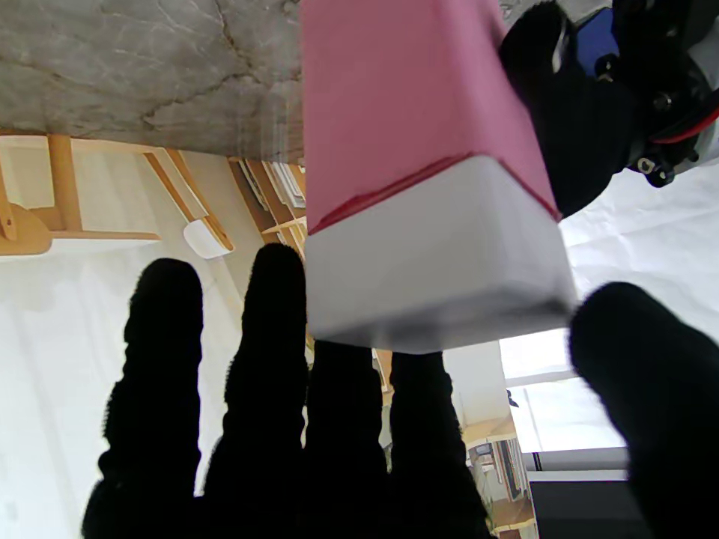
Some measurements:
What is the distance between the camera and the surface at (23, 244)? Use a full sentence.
Seen from the camera, the surface at (23, 244) lies at a depth of 31.5 cm.
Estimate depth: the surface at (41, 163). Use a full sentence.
The camera sees the surface at (41, 163) at a depth of 35.9 cm.
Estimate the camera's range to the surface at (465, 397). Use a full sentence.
The surface at (465, 397) lies at roughly 88.5 cm from the camera.
